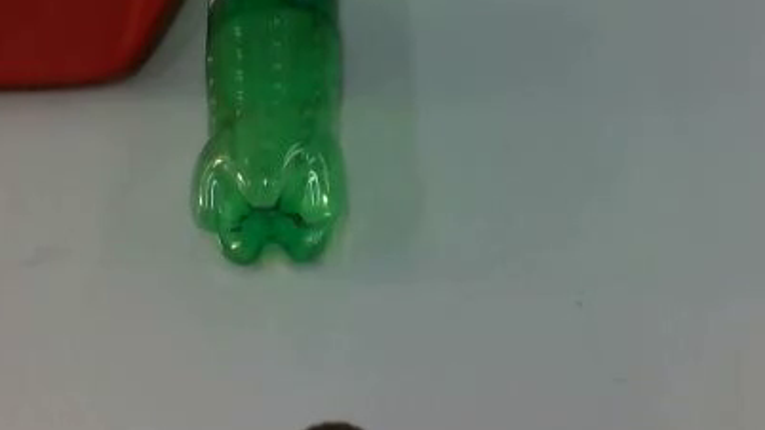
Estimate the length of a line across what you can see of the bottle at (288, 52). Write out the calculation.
True size ≈ 5.7 cm
Endpoints: (205, 55), (338, 51)
Apparent size = sqrt((338 - 205)^2 + (55 - 51)^2) = 133 px
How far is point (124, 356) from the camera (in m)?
0.46
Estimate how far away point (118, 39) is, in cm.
56.3
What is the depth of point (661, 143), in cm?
51.5
